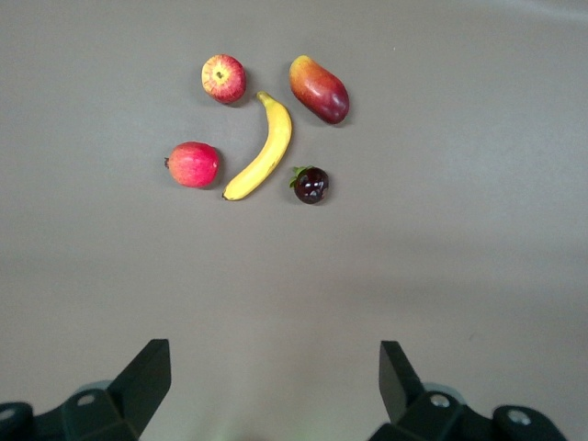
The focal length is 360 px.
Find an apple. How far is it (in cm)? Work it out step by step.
Location: (223, 73)
Endpoints: (223, 54), (223, 103)
Span in the image = 103 − 54 = 49 px
True span ≈ 7.2 cm
Distance from the camera = focal length × true span ÷ span in the image = 360 × 7.2 ÷ 49 = 52.9 cm
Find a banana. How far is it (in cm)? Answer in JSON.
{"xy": [262, 165], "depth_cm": 58.8}
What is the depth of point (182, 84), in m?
0.612
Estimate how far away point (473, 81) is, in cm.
59.9
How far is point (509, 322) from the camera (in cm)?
65.0
